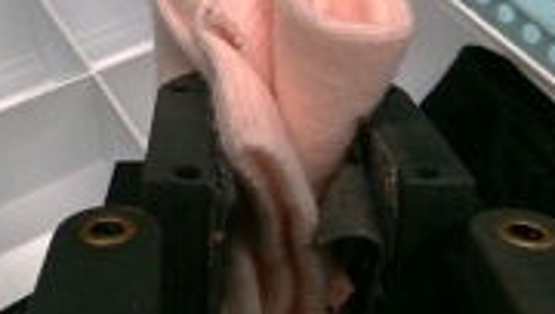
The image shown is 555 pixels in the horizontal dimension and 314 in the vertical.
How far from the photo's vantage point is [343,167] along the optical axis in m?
0.10

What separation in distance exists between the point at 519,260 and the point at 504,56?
18.1cm

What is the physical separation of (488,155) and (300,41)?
0.14m

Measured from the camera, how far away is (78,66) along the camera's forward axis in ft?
0.82

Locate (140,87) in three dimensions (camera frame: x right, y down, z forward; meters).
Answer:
(-0.054, -0.027, 0.260)

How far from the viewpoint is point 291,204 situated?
0.09 meters

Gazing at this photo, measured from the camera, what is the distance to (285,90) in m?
0.09

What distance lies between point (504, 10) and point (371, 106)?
0.789 feet

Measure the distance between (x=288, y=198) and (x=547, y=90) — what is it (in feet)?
0.56

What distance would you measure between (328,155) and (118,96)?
0.18 meters

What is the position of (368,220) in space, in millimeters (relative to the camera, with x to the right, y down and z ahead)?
(11, 8, 84)

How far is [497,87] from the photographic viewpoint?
0.23m

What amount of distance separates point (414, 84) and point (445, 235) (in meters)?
0.21

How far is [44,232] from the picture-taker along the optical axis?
0.851 feet

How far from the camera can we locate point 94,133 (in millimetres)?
263

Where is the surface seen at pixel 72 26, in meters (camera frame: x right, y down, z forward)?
(-0.097, -0.062, 0.305)

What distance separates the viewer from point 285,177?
0.291 feet

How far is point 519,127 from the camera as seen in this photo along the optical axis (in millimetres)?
216
